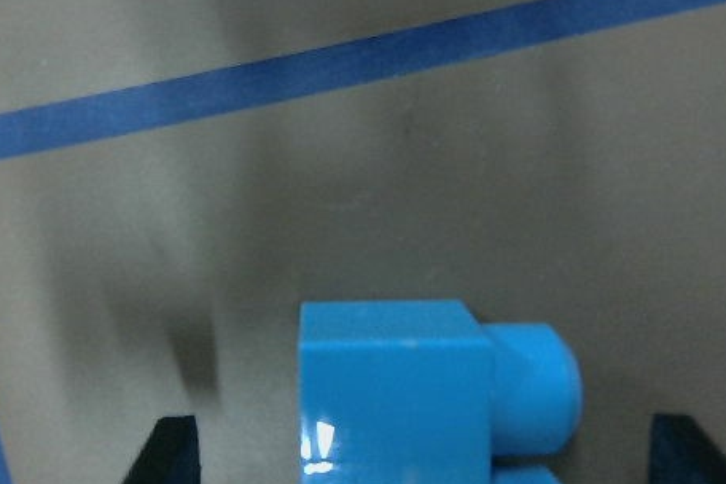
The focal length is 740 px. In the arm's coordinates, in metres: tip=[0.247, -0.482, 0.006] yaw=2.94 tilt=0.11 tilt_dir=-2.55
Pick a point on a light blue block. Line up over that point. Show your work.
Light blue block: at (400, 416)
Going straight down, the gripper lands at: (429, 428)
Error right in the picture ≈ -0.008 m
Error up in the picture ≈ 0.012 m
Picture right, in the arm's axes = (cos(yaw), sin(yaw)) = (cos(2.94), sin(2.94)) = (-0.980, 0.200)
Picture up, in the arm's axes = (-sin(yaw), cos(yaw)) = (-0.200, -0.980)
Move = error right · picture right + error up · picture up = -0.008 · (-0.980, 0.200) + 0.012 · (-0.200, -0.980) = (0.005, -0.013) m
Target = tip + move = (0.247, -0.482) + (0.005, -0.013) = (0.252, -0.495) m
Distance to move = √(0.005² + (-0.013)²) = 0.014 m
Lined up to begin with (within 0.02 m)? 0.014 < 0.02, so yes
